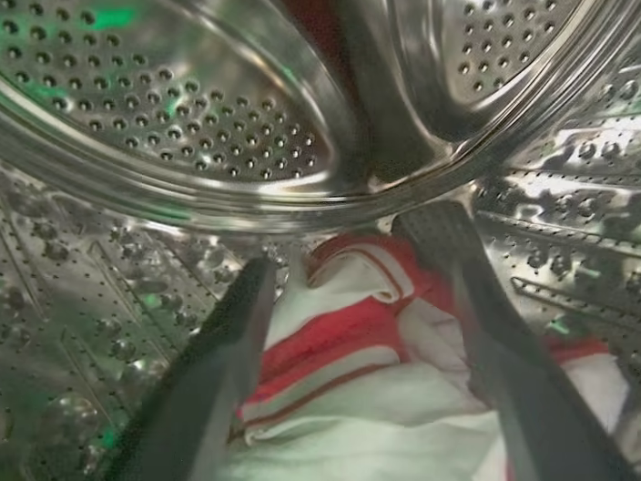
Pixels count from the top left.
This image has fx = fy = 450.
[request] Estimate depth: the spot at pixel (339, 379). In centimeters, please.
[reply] 19 centimeters
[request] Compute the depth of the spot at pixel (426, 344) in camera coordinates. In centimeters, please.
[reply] 19 centimeters
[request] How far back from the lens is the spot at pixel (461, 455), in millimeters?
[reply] 155 millimeters
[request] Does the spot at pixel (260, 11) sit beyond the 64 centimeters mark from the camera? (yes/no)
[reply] No
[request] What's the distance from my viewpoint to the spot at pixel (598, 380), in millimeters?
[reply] 161 millimeters
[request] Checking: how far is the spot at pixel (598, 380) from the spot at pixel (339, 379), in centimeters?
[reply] 10 centimeters
